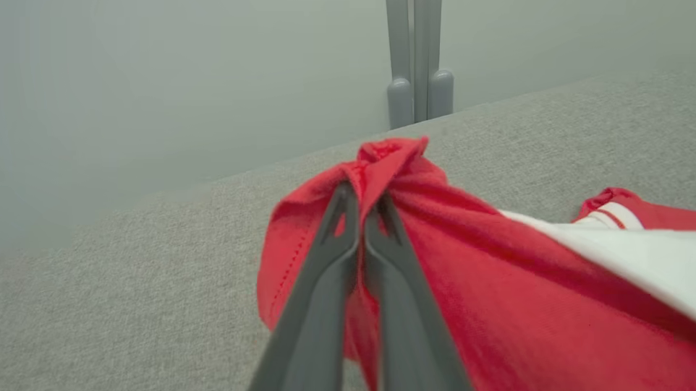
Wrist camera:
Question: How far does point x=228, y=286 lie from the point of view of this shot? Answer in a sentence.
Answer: I'd say 7.9 inches.

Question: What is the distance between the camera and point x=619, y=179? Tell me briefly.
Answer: Depth: 8.4 inches.

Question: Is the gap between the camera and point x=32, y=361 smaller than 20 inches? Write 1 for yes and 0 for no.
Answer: 1

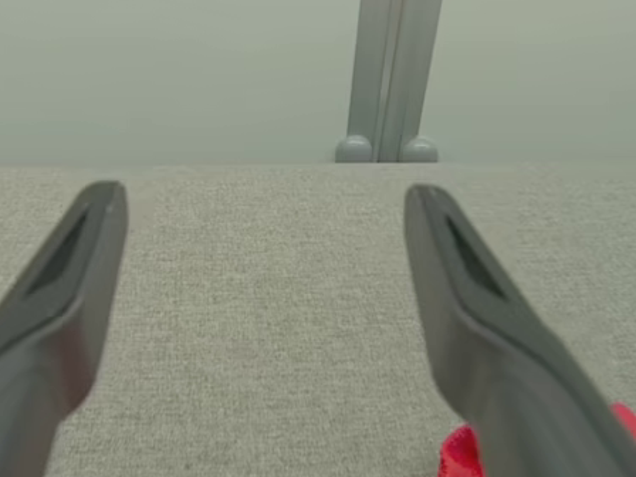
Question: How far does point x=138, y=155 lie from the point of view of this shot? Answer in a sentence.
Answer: I'd say 28.0 inches.

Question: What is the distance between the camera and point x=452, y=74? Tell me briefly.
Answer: Depth: 27.9 inches.

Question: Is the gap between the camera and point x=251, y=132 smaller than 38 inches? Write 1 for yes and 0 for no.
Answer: 1

